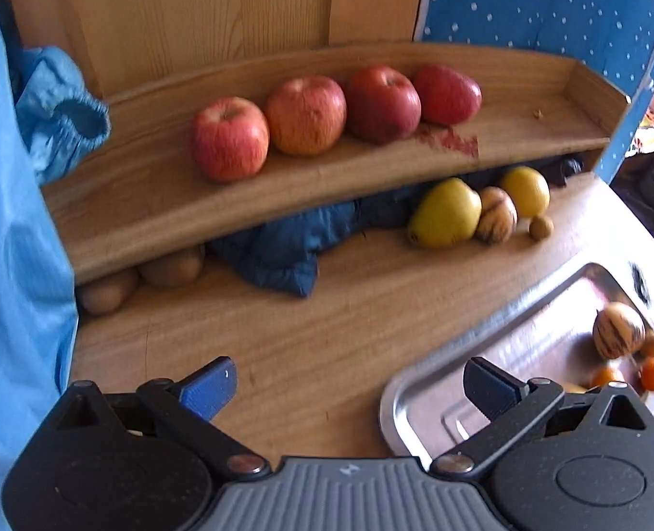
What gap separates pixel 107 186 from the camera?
0.857 ft

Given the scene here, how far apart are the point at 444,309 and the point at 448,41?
27.5 cm

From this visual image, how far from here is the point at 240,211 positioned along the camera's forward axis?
0.814 feet

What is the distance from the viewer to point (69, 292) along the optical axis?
8.62 inches

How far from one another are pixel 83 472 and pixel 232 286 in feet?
0.793

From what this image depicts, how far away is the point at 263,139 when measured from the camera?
9.35 inches

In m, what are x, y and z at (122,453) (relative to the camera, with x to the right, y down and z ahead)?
(-0.043, 0.038, 0.057)

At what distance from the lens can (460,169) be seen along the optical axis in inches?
11.66

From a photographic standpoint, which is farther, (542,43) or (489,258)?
(542,43)

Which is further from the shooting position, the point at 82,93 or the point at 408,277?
the point at 408,277

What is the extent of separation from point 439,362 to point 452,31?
321mm

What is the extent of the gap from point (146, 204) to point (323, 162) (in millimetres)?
145

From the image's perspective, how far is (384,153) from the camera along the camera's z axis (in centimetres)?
29.0

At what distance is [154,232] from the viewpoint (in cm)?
23.6

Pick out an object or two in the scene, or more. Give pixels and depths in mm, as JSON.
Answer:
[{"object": "lemon-coloured fruit", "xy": [526, 191], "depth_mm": 311}, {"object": "small brown fruit", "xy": [541, 227], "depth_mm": 316}, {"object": "striped melon", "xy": [495, 222], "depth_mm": 297}, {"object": "tabletop", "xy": [328, 321], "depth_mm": 273}, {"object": "yellow-green fruit", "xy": [444, 214], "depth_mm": 285}, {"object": "metal tray", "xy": [516, 326], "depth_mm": 267}]

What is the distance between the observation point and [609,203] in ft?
1.219

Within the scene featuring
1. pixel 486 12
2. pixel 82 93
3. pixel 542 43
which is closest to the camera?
pixel 82 93

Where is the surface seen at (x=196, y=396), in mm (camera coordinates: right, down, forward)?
(-42, 41, 102)
